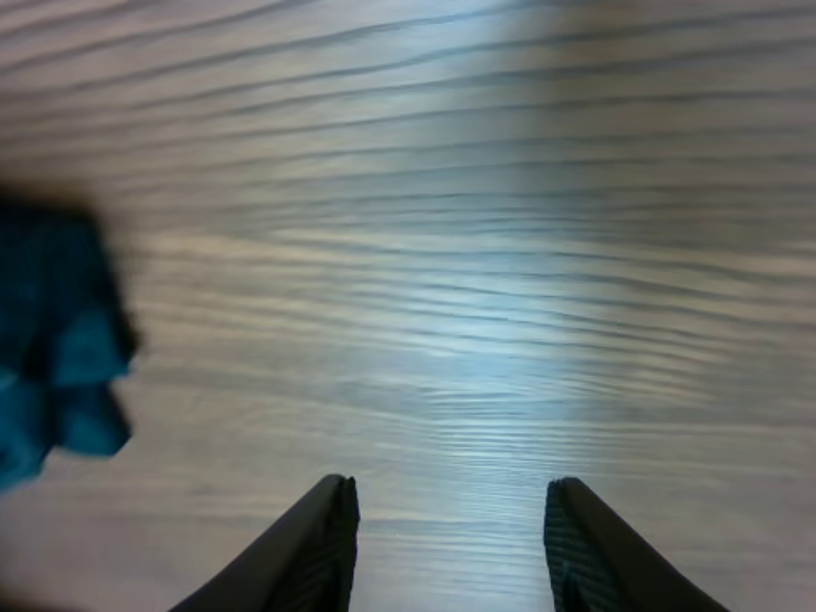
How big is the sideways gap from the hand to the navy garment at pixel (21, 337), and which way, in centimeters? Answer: 15 centimeters left, more or less.
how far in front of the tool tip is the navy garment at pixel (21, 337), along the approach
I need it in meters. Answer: About 0.09 meters, forward only.
